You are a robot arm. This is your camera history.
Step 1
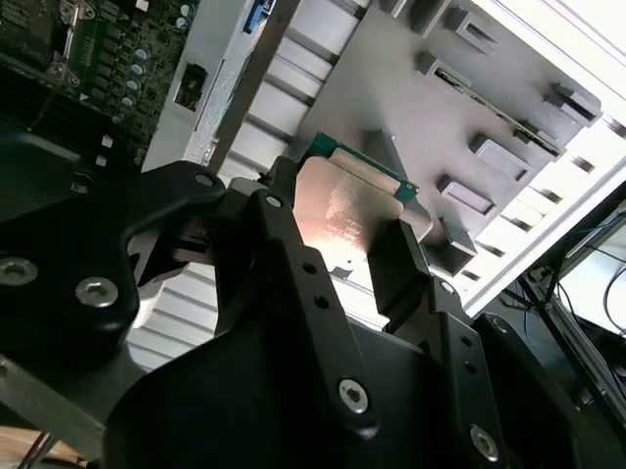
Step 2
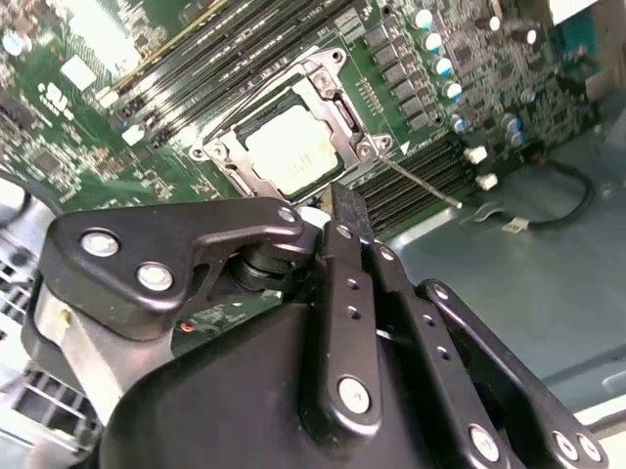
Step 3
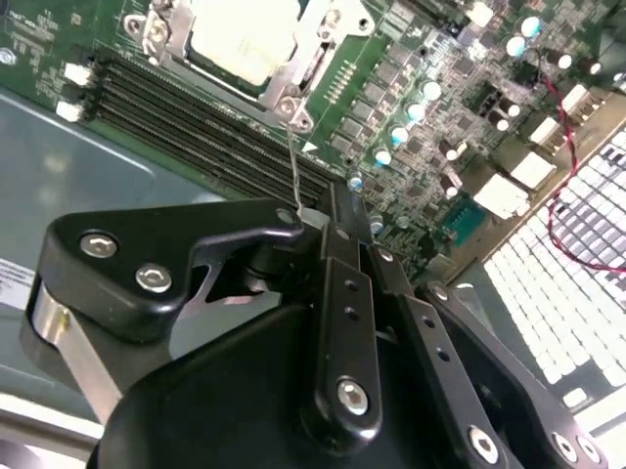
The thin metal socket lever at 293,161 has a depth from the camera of twenty-one centimetres.
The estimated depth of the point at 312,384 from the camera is six centimetres.
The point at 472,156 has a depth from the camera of twenty-one centimetres.
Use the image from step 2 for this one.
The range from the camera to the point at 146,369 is seven centimetres.
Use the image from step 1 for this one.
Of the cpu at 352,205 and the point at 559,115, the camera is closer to the cpu at 352,205.
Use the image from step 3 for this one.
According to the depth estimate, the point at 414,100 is twenty centimetres from the camera.
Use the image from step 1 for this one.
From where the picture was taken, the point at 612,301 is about one hundred forty-one centimetres away.
